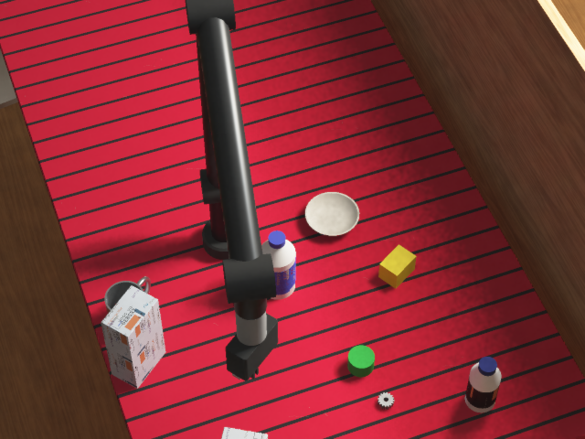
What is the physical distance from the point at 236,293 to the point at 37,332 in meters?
1.431

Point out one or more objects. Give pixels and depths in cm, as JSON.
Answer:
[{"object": "box", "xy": [133, 337], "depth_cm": 226.8}, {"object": "bottle", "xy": [281, 262], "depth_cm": 240.8}]

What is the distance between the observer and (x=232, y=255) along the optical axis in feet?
6.394

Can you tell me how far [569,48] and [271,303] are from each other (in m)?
0.703

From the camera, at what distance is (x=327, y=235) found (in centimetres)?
255.3

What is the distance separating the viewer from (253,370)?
82.39 inches

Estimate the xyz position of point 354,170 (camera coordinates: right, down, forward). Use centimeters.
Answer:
(12.0, -9.5, 266.9)

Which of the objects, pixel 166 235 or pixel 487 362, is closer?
pixel 487 362

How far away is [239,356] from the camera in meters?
2.046

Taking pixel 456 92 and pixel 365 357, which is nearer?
pixel 365 357

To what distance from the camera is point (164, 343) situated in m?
2.401

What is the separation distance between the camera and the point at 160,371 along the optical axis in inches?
94.67

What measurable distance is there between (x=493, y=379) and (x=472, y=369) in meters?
0.042

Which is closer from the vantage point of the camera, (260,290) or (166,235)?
(260,290)

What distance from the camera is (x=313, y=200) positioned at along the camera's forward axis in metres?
2.598

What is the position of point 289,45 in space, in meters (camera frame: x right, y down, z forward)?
(-0.007, -0.362, 2.865)

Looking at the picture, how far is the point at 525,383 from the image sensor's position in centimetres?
239.0

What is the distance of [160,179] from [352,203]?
375mm
